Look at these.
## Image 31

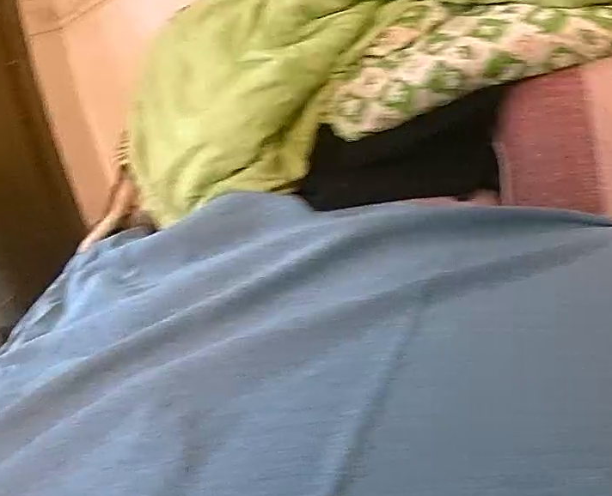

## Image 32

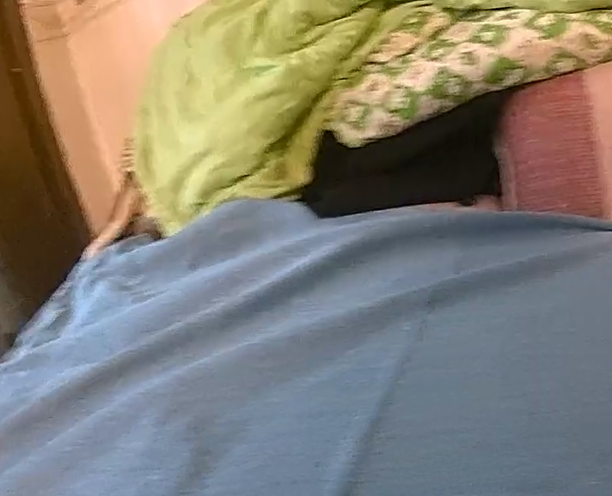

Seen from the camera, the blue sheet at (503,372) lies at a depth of 29.7cm.
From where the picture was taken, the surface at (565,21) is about 48.5cm away.
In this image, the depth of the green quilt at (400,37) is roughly 60.9cm.
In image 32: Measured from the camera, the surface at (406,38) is 60.5cm away.
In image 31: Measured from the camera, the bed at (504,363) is 29.7cm away.
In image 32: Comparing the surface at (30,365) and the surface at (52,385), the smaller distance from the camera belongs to the surface at (52,385).
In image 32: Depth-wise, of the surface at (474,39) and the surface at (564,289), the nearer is the surface at (564,289).
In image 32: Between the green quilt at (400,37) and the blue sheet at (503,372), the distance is 46.0cm.
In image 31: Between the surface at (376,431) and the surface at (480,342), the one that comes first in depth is the surface at (376,431).
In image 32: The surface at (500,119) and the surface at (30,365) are 57.3cm apart.
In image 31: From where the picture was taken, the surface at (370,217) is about 50.2cm away.
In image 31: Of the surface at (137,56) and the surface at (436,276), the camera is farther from the surface at (137,56).
